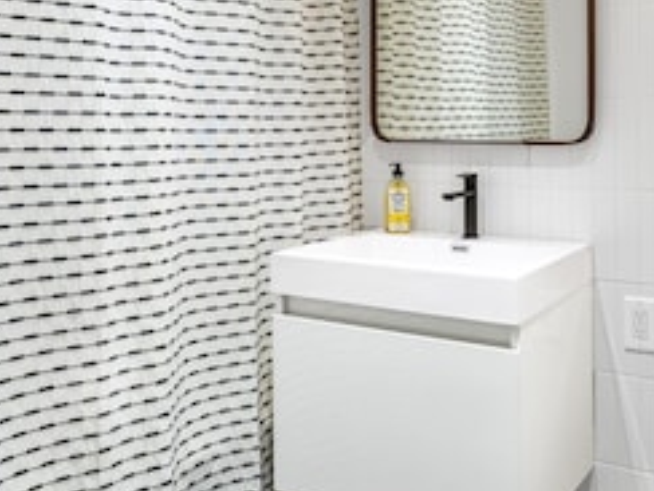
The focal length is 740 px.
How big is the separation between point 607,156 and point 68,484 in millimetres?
1367

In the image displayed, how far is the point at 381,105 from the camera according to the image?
214 cm

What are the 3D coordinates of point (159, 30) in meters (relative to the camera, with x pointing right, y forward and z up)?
(-0.35, 1.57, 0.46)

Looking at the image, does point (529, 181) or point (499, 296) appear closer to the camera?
point (499, 296)

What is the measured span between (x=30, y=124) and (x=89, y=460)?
0.64 meters

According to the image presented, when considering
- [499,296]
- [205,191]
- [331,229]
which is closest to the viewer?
[499,296]

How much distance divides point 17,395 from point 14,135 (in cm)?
46

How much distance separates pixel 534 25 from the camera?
6.05ft

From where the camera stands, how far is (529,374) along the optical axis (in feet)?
5.00

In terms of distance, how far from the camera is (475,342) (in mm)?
1547

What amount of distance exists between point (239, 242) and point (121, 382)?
432 millimetres

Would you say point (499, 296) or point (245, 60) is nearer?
point (499, 296)

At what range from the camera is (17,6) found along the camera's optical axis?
1346mm

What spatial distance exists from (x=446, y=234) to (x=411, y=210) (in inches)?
5.1

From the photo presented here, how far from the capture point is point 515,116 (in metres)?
1.90

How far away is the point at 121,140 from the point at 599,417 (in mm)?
1307

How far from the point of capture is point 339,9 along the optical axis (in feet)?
6.81

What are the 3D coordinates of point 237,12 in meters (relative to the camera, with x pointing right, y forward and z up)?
(-0.21, 1.79, 0.58)

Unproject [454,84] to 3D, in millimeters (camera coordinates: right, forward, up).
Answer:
(361, 2010, 456)

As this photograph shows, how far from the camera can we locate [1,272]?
54.5 inches

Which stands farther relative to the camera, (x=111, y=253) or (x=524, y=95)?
(x=524, y=95)

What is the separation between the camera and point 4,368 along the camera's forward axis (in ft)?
4.62

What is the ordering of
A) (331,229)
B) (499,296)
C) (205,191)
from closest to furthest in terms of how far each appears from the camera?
(499,296)
(205,191)
(331,229)
